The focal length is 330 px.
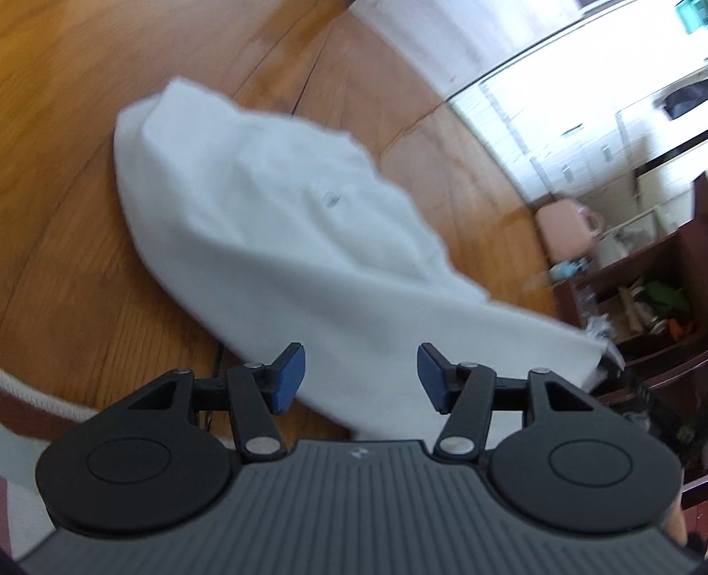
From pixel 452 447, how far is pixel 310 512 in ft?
0.109

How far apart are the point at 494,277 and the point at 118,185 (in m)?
0.561

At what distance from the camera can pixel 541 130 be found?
3.093 ft

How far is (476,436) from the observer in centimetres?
6.6

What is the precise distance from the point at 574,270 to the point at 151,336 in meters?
1.280

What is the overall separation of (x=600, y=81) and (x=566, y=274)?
72.1cm

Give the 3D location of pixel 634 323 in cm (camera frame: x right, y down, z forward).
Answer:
(100.8, 13.1, 87.7)

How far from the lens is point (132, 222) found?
5.87 inches

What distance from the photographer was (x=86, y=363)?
115mm

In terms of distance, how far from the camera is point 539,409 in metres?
0.071

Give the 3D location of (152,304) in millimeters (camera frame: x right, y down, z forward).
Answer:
(-109, 9, 154)

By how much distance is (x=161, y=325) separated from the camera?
6.05 inches

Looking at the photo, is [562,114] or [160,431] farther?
[562,114]

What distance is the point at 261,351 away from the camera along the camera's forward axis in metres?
0.168

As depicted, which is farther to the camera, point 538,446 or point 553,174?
point 553,174

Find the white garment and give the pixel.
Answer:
[283, 230]

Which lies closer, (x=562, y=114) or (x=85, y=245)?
(x=85, y=245)

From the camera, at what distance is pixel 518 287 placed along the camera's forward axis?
2.180 ft
